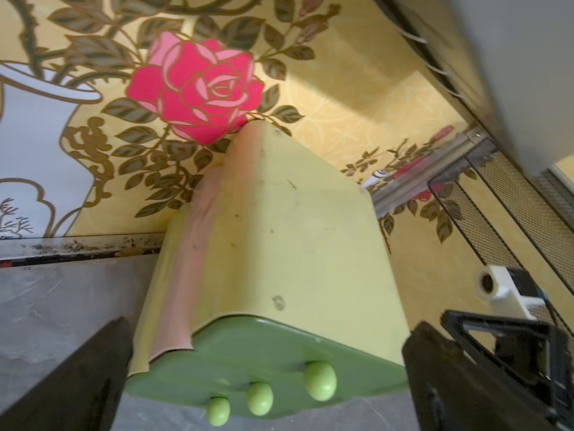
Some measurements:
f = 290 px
what sideways move puts the gripper in line with the round light green knob @ column 259, row 397? Use cm. -> Left by 0.4 cm.
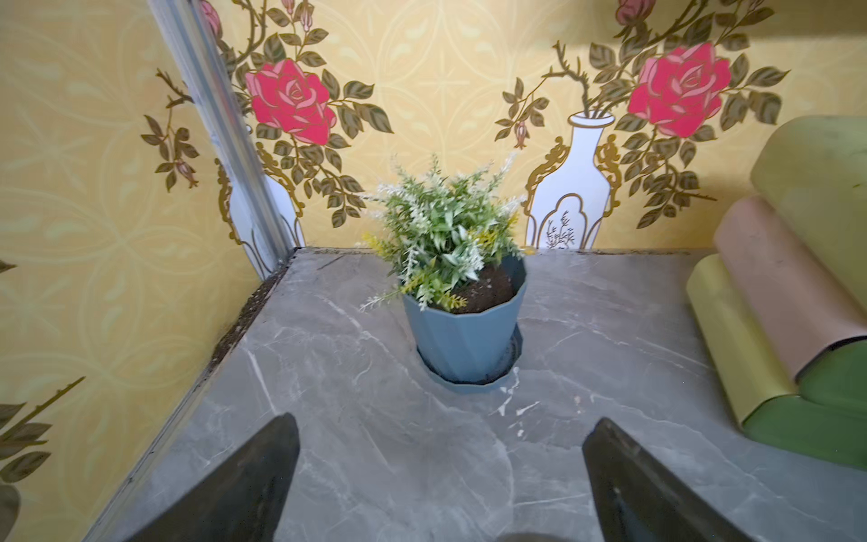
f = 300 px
what sideways move puts the gripper in line with the potted plant @ column 447, row 245? Use cm. -> Right by 1.0 cm.
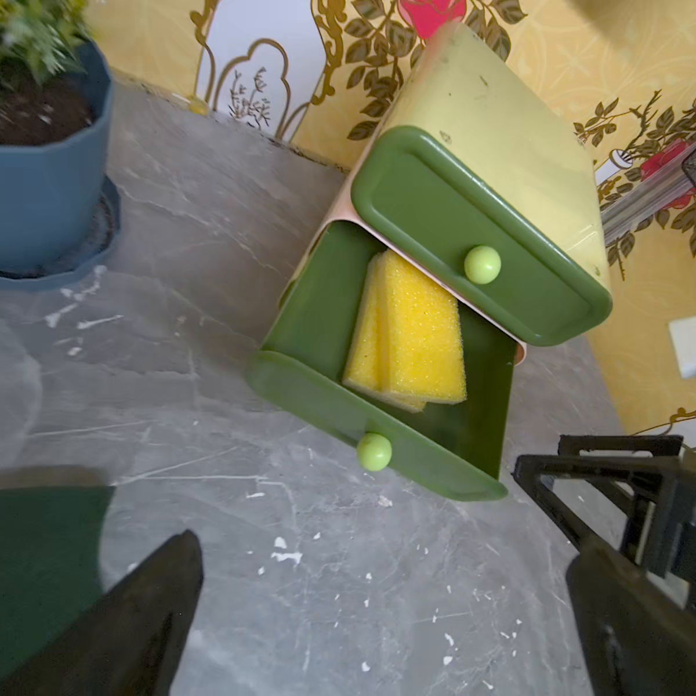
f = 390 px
what sideways move puts the gripper in line with the drawer @ column 428, row 457? Use cm. -> Right by 3.1 cm.
